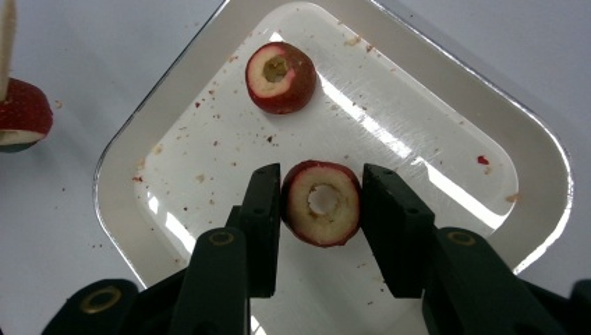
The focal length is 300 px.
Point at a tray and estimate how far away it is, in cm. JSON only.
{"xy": [404, 113], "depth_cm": 12.2}
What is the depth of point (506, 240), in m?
0.10
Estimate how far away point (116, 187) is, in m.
0.15
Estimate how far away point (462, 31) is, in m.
0.12
